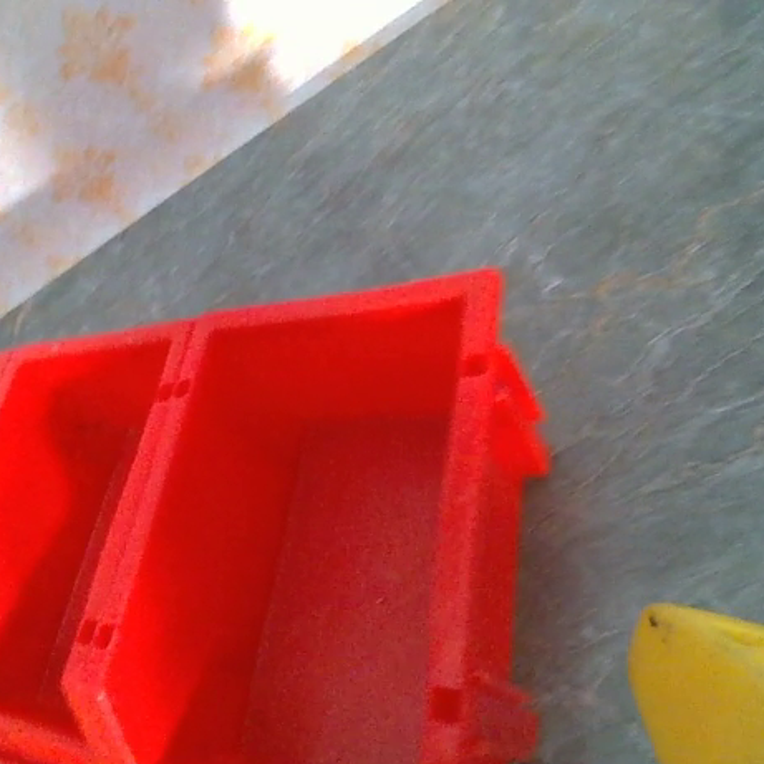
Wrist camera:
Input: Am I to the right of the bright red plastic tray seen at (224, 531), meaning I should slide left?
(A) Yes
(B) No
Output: A
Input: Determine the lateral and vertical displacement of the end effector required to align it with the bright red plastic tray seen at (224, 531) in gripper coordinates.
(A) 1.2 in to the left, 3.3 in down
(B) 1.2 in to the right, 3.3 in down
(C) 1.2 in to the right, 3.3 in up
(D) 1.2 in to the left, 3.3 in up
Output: A
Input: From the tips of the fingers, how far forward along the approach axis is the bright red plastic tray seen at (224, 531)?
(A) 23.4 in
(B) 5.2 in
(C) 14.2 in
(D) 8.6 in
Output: B
